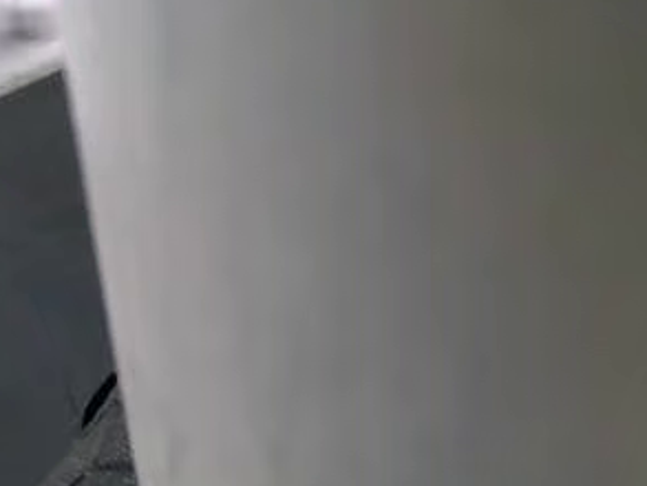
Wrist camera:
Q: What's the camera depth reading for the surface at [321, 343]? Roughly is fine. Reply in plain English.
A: From the viewpoint of this photo, the surface at [321, 343] is 5 centimetres away.
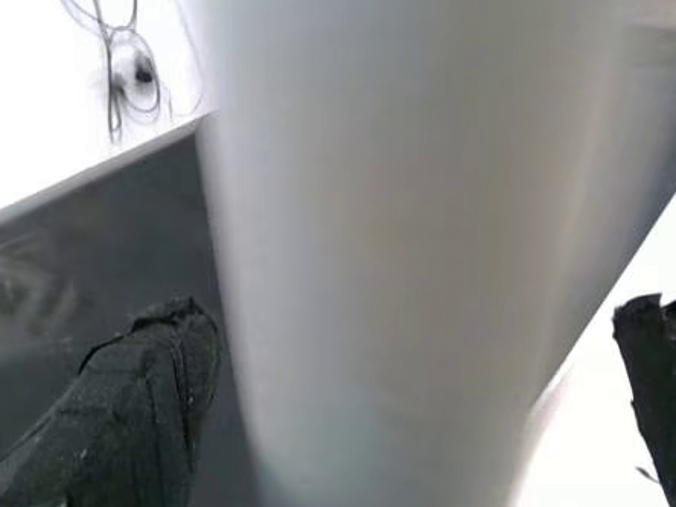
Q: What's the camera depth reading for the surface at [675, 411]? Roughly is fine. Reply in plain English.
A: From the viewpoint of this photo, the surface at [675, 411] is 8 centimetres away.
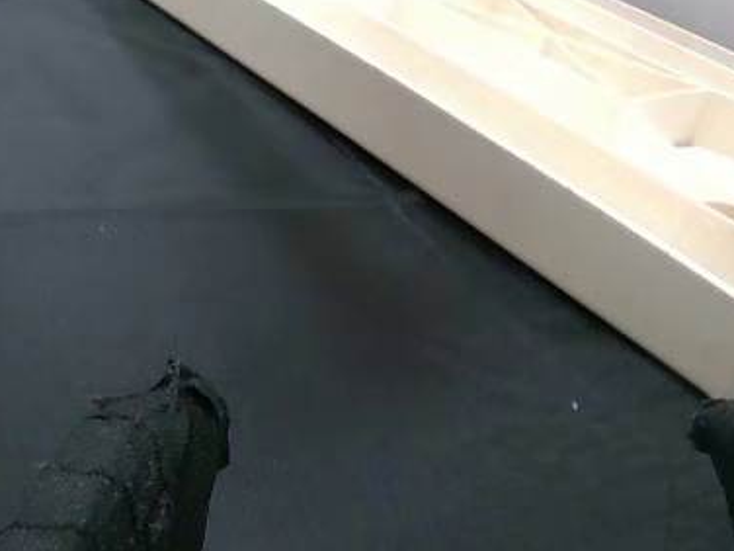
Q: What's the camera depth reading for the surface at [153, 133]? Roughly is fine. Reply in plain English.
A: From the viewpoint of this photo, the surface at [153, 133] is 27 centimetres away.
